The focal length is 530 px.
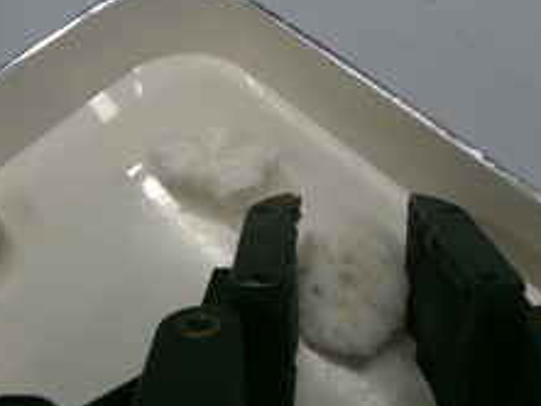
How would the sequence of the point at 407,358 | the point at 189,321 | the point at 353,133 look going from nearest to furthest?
the point at 189,321 < the point at 407,358 < the point at 353,133

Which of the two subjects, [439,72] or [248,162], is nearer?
[248,162]

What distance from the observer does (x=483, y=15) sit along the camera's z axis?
145mm

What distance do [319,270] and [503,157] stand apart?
0.06 meters

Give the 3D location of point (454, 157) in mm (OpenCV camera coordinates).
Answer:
(38, -9, 107)

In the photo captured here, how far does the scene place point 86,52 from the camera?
5.29 inches

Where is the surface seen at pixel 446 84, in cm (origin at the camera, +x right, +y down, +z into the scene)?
(4.6, -3.1, 13.5)

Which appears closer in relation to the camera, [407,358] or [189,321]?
[189,321]

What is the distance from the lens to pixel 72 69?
0.13 m

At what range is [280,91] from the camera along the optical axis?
13.4cm

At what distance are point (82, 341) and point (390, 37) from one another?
0.354ft

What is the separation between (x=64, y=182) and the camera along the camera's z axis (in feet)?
0.42

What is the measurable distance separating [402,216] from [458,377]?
0.05 metres

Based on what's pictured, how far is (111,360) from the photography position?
10.8cm

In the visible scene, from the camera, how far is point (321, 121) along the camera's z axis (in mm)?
128

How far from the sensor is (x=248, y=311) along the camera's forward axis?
71 mm

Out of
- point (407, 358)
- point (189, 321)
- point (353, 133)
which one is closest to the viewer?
point (189, 321)

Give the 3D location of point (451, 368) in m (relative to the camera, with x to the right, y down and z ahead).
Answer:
(0.026, 0.023, 0.073)

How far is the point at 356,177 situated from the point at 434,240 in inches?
1.75

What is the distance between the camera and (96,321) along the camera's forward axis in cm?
11.2

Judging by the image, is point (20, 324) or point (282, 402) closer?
point (282, 402)

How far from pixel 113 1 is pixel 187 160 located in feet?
0.16
